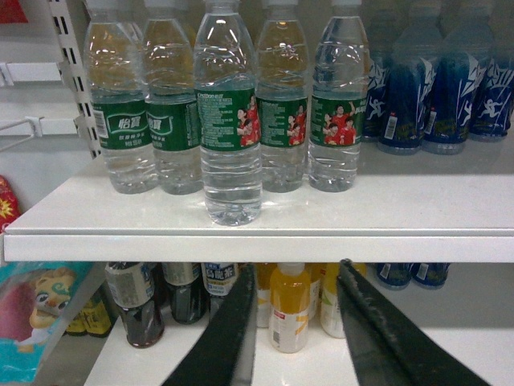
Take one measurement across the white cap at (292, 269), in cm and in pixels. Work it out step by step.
True span: about 3.5 cm
Edge pixels: (279, 269), (303, 269)
Span in pixels = 303 - 279 = 24 px
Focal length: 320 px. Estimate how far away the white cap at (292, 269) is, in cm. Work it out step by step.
Distance = focal length * true span / span in pixels = 320 * 3.5 / 24 = 46.7 cm
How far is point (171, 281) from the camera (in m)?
0.54
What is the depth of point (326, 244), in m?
0.34
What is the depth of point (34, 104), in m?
0.61
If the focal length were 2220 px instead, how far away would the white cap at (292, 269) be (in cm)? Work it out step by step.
Distance = focal length * true span / span in pixels = 2220 * 3.5 / 24 = 323.8 cm
